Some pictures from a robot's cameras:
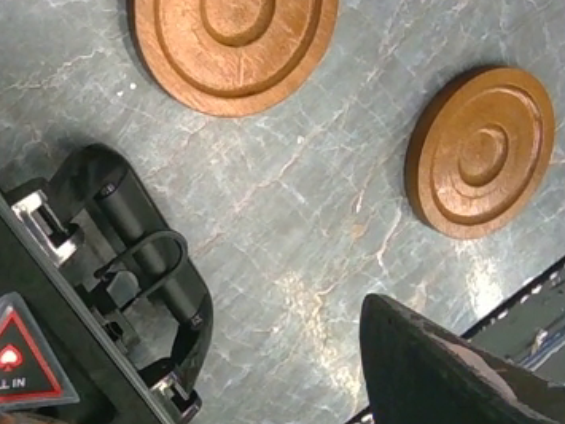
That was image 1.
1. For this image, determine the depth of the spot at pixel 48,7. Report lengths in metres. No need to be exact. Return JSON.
{"estimate_m": 0.30}
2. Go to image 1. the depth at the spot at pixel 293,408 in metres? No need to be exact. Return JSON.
{"estimate_m": 0.47}
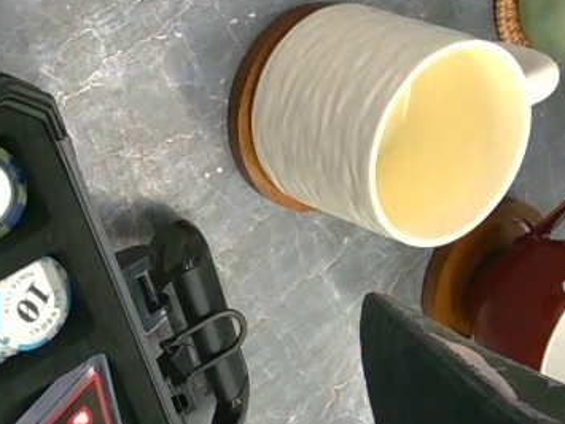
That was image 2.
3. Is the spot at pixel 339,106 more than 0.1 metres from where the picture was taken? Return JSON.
{"estimate": true}
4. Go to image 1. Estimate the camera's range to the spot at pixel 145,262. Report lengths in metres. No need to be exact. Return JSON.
{"estimate_m": 0.34}
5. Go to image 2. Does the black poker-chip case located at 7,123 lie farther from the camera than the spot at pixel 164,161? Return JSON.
{"estimate": false}
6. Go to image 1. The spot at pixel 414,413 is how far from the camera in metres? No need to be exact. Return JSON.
{"estimate_m": 0.12}
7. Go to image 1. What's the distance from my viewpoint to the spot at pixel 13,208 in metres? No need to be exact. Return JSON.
{"estimate_m": 0.27}
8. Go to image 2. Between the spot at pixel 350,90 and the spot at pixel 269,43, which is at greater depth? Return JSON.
{"estimate": "spot at pixel 269,43"}
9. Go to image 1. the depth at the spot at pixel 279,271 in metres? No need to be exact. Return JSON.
{"estimate_m": 0.42}
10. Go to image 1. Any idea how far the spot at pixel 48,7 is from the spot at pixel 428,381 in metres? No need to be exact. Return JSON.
{"estimate_m": 0.25}
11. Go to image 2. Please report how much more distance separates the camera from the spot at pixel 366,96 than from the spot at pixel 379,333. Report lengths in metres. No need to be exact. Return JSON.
{"estimate_m": 0.15}
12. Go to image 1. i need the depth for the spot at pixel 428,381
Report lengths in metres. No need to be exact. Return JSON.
{"estimate_m": 0.11}
